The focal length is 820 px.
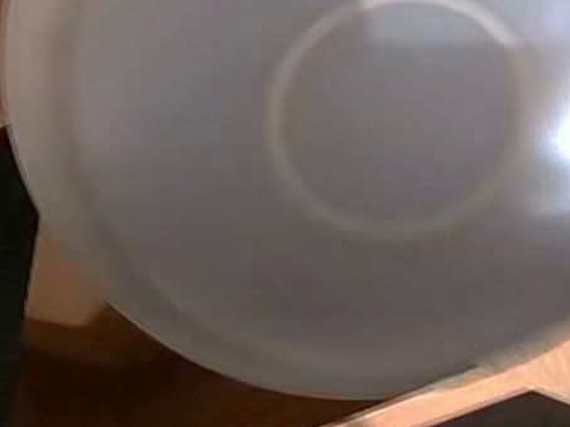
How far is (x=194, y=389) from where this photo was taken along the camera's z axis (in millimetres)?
290

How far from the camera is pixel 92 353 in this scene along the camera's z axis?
1.036ft

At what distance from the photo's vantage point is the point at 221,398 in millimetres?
277

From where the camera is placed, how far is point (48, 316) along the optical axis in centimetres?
30.9
